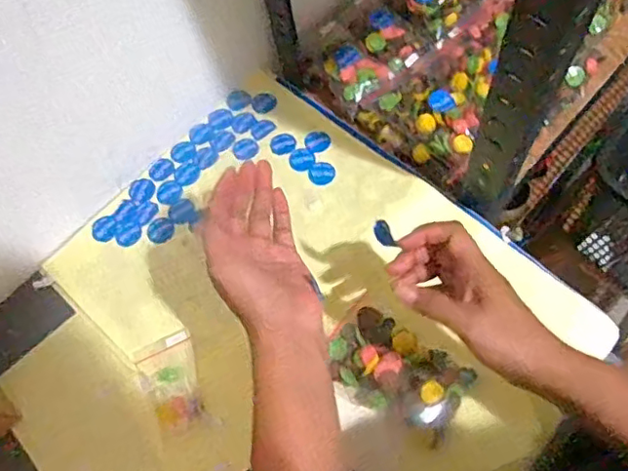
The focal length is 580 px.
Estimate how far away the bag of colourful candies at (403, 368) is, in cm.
51.5
